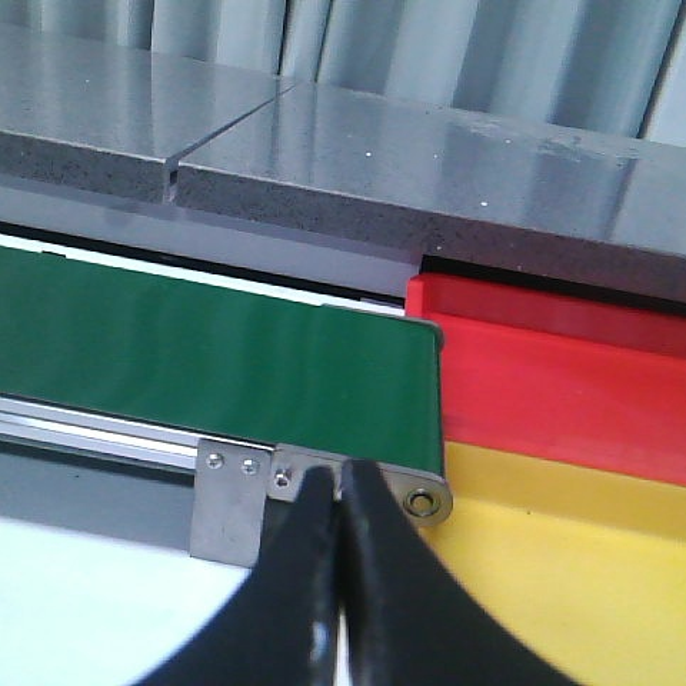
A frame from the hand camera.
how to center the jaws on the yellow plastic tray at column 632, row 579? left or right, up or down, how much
right 14.7 cm, down 17.8 cm
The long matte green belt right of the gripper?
no
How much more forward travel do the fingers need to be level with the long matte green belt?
approx. 24.8 cm
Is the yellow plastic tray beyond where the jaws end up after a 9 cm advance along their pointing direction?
yes
